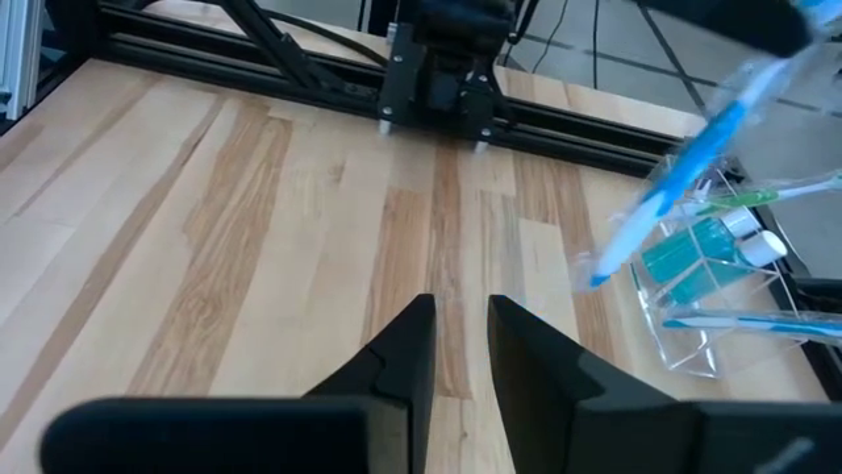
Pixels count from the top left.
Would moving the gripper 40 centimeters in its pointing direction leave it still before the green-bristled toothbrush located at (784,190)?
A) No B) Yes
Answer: A
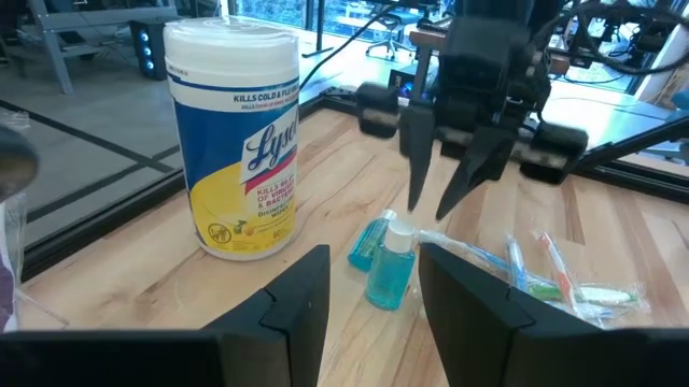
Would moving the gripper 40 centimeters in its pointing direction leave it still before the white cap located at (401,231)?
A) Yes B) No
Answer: B
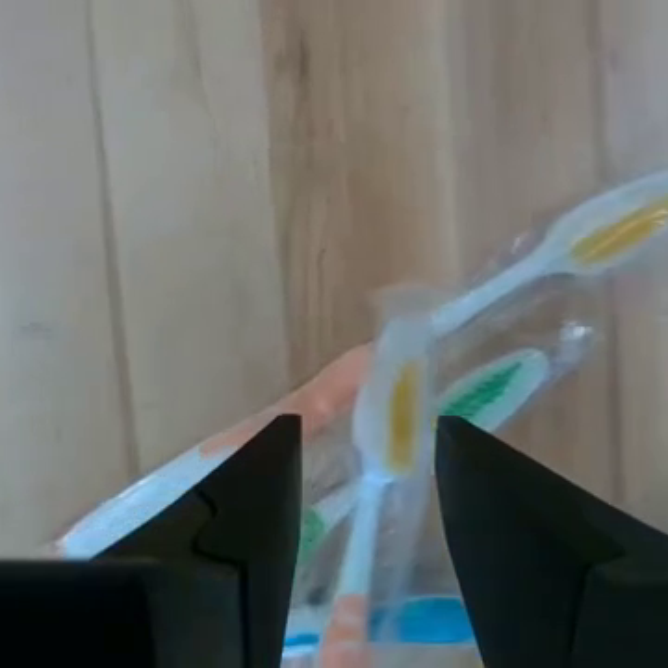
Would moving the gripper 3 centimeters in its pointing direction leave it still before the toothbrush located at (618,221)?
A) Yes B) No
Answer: A
